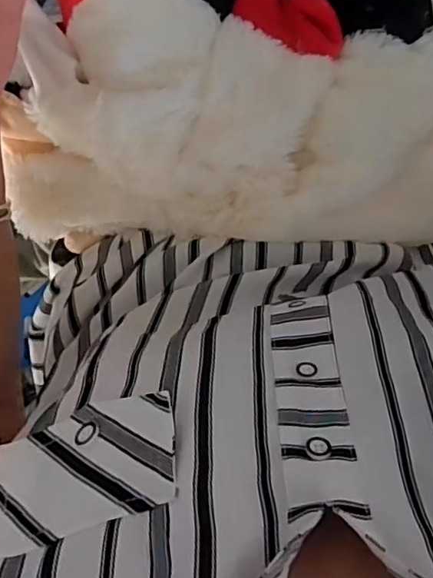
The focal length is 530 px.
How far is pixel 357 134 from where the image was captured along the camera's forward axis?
37.6 centimetres

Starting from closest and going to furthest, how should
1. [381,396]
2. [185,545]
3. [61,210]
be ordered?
[185,545]
[381,396]
[61,210]

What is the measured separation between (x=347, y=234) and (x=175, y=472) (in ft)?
0.726

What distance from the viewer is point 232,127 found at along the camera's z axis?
378mm

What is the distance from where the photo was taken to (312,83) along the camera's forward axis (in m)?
0.380

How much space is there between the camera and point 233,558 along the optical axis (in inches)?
8.18

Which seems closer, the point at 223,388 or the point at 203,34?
the point at 223,388

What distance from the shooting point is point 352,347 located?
11.09 inches

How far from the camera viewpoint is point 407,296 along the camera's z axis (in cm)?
31.6

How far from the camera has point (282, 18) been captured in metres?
0.384

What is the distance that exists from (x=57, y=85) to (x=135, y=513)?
0.909 ft

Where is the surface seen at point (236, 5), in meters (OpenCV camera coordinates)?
(0.015, -0.217, 0.381)

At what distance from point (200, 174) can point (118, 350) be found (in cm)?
13.8

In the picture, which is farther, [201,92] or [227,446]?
[201,92]

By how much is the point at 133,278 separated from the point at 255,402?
16.4cm

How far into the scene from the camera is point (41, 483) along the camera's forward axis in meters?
0.255

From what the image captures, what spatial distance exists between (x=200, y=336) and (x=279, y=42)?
23.3 centimetres

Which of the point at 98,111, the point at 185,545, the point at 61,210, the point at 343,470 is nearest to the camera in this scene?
the point at 185,545

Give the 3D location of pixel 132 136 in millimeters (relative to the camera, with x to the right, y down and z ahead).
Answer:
(-58, -106, 362)

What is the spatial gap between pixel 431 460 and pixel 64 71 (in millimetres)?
335

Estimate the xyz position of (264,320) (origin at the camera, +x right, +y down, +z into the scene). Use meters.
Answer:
(0.028, 0.017, 0.306)

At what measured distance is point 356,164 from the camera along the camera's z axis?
378mm

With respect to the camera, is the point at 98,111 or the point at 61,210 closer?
the point at 98,111
